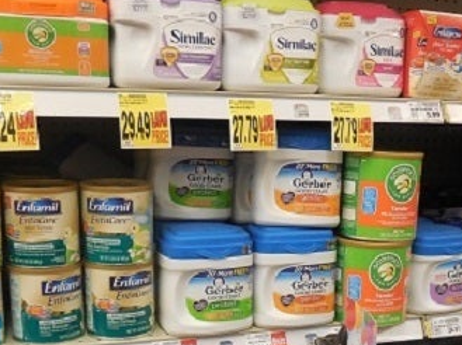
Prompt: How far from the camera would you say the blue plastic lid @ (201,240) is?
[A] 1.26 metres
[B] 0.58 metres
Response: A

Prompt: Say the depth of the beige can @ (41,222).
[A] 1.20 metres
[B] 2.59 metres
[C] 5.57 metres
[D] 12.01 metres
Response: A

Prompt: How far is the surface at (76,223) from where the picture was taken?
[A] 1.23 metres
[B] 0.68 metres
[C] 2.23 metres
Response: A

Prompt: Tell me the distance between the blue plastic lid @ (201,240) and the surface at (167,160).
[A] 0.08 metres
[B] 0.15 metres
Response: B

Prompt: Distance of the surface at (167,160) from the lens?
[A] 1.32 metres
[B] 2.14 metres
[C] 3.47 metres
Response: A

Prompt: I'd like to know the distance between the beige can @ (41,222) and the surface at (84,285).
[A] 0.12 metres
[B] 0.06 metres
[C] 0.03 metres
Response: A

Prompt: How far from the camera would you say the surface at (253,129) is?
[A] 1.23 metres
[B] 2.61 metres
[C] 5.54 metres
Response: A

